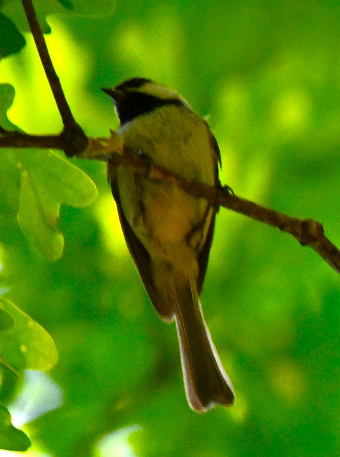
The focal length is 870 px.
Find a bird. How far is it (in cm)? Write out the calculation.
Position in the image: (170, 221)
Opposite edges: (145, 79), (205, 411)
Apparent size = sqrt((205 - 145)**2 + (411 - 79)**2) = 337 px
Actual size ~ 13.4 cm
Distance = focal length * actual size / apparent size = 870 * 13.4 / 337 = 34.6 cm
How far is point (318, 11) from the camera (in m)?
0.380
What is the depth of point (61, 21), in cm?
38.3
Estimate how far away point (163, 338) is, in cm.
39.1
